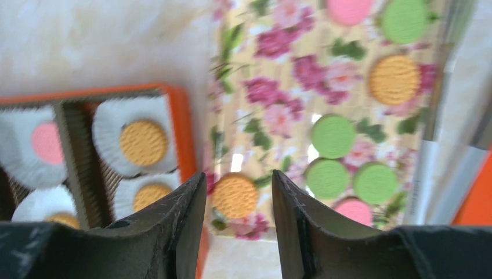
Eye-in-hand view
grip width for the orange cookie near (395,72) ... 2 inches.
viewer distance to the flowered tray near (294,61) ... 10 inches.
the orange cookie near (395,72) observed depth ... 10 inches.
